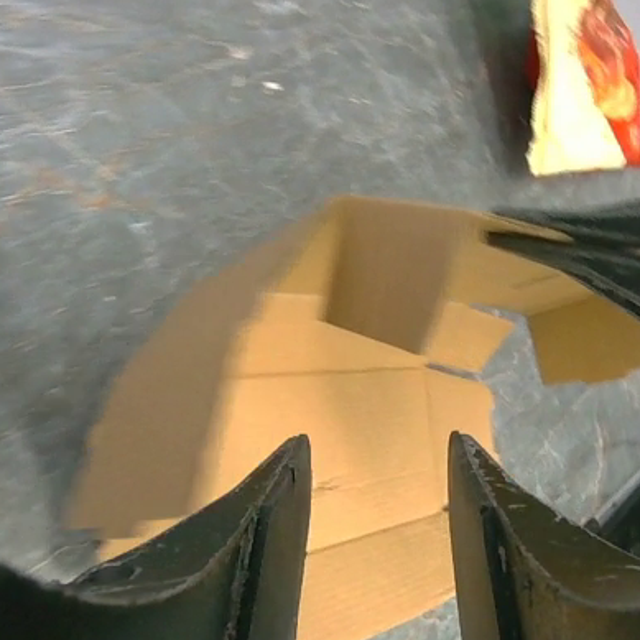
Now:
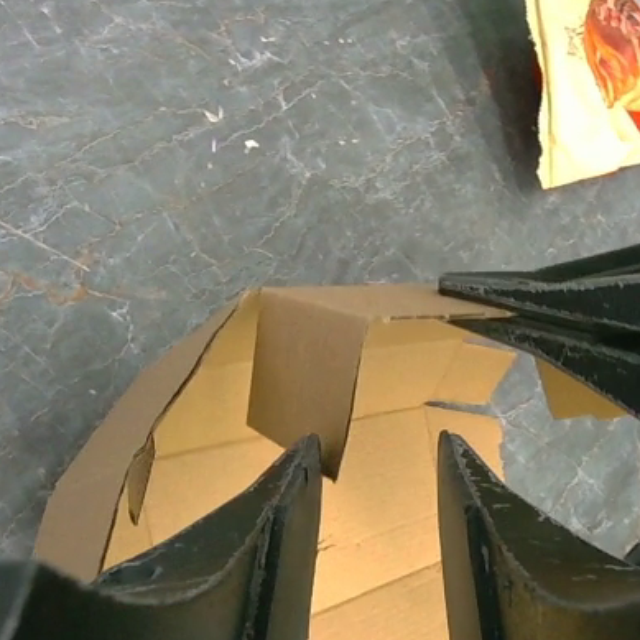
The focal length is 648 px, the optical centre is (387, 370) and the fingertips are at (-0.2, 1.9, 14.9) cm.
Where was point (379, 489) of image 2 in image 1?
[381, 439]
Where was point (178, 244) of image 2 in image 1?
[199, 169]
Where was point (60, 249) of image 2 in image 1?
[88, 153]
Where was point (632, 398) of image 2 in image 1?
out of view
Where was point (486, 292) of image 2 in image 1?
[545, 219]
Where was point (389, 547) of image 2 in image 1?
[387, 495]
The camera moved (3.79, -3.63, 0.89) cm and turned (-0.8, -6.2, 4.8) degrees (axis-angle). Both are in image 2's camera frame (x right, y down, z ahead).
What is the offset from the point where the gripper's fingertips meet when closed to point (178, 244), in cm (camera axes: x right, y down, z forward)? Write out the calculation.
In image 1: (199, 169)
Lens distortion: small
With the camera's turn undone = (199, 169) rotated by (0.8, 6.2, -4.8) degrees = (256, 178)
Parallax in x = 256 − 178 = 78 px
Pixels from centre = 256 − 387 = -131 px
Depth = (focal length × move right − pixels from centre × move ahead) / parallax = (648 × 3.79 − (-131) × 0.89) / 78 = (2455.92 − (-116.59)) / 78 = 2572.51 / 78 = 33.0 cm
Right of the camera = (x − centre x) × depth / focal length = (178 − 387) × 33.0 / 648 = -10.6 cm
Down from the camera = (y − centre y) × depth / focal length = (244 − 370) × 33.0 / 648 = -6.4 cm
From the fingertips = (right, down, depth) − fingertips = (-10.6, -6.4, 33.0) − (-0.2, 1.9, 14.9) = (-10.4, -8.3, 18.1) cm
Between the fingers? no
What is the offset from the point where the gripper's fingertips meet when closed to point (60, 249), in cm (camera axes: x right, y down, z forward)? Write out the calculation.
In image 1: (88, 153)
Lens distortion: small
With the camera's turn undone = (88, 153) rotated by (0.8, 6.2, -4.8) degrees = (152, 175)
Parallax in x = 152 − 60 = 92 px
Pixels from centre = 152 − 387 = -235 px
Depth = (focal length × move right − pixels from centre × move ahead) / parallax = (648 × 3.79 − (-235) × 0.89) / 92 = (2455.92 − (-209.15)) / 92 = 2665.07 / 92 = 29.0 cm
Right of the camera ≈ -14.8 cm
Down from the camera ≈ -5.5 cm
From the fingertips = (right, down, depth) − fingertips = (-14.8, -5.5, 29.0) − (-0.2, 1.9, 14.9) = (-14.6, -7.4, 14.1) cm
Between the fingers? no
